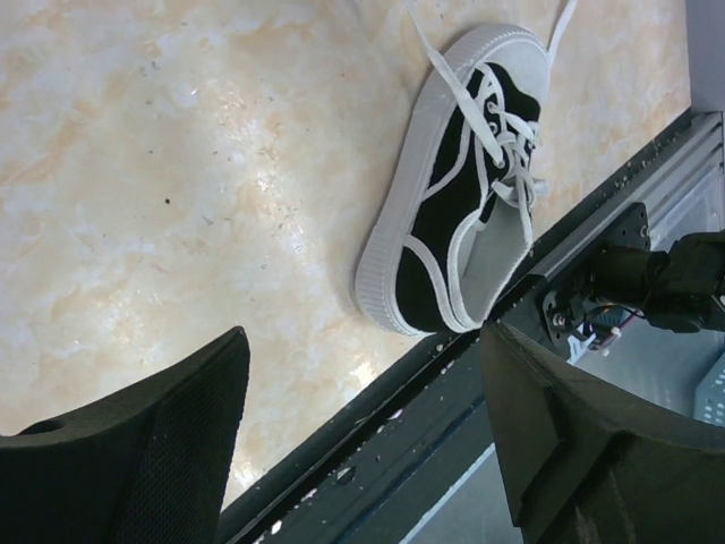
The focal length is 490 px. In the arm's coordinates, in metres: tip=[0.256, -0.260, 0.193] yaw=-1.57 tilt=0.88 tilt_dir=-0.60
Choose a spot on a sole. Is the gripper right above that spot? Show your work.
Sole: pixel (377, 271)
Where the gripper would land: (201, 260)
Offset right in the image ≈ 0.113 m
Offset up in the image ≈ -0.015 m
Image right, in the arm's axes = (cos(yaw), sin(yaw)) = (cos(-1.57), sin(-1.57)) = (0.001, -1.000)
Image up, in the arm's axes = (-sin(yaw), cos(yaw)) = (1.000, 0.001)
Move = offset right × image right + offset up × image up = 0.113 × (0.001, -1.000) + (-0.015) × (1.000, 0.001) = (-0.015, -0.113) m
New position = tip + move = (0.256, -0.260) + (-0.015, -0.113) = (0.241, -0.373) m
Distance to move = √((-0.015)² + (-0.113)²) = 0.114 m
Lined up (within 0.02 m)? 0.114 ≥ 0.02, so no
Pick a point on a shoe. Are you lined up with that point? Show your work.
Shoe: pixel (451, 238)
Where the gripper would land: (201, 260)
Offset right in the image ≈ 0.136 m
Offset up in the image ≈ 0.011 m
Image right, in the arm's axes = (cos(yaw), sin(yaw)) = (cos(-1.57), sin(-1.57)) = (0.001, -1.000)
Image up, in the arm's axes = (-sin(yaw), cos(yaw)) = (1.000, 0.001)
Move = offset right × image right + offset up × image up = 0.136 × (0.001, -1.000) + 0.011 × (1.000, 0.001) = (0.011, -0.136) m
New position = tip + move = (0.256, -0.260) + (0.011, -0.136) = (0.267, -0.396) m
Distance to move = √(0.011² + (-0.136)²) = 0.136 m
Lined up (within 0.02 m)? 0.136 ≥ 0.02, so no
